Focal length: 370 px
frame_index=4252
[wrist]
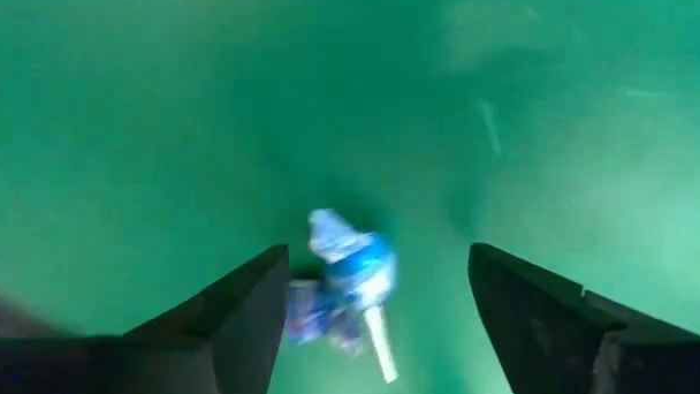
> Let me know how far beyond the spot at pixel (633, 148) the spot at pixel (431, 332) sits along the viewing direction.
1.8 inches.
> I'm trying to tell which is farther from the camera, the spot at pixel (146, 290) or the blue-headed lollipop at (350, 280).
The spot at pixel (146, 290) is more distant.
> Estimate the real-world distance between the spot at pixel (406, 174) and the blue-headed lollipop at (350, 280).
It's about 1.4 inches.
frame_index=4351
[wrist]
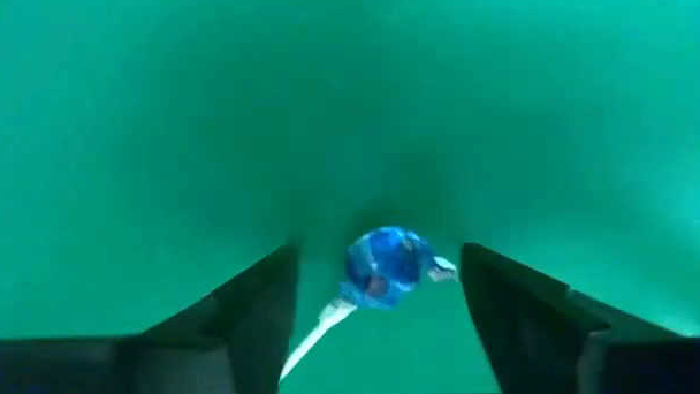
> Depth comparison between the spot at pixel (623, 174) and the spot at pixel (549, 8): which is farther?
The spot at pixel (623, 174) is deeper.
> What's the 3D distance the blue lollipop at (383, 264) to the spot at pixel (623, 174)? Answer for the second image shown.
It comes to 2.8 inches.
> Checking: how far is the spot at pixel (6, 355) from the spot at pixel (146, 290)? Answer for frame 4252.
I get 4.8 inches.
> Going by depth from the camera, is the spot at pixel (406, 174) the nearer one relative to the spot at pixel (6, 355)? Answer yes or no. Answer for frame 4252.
No.
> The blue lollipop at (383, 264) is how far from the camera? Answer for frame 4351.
About 4.0 inches.
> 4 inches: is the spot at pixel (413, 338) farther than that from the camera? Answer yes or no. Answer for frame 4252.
Yes.
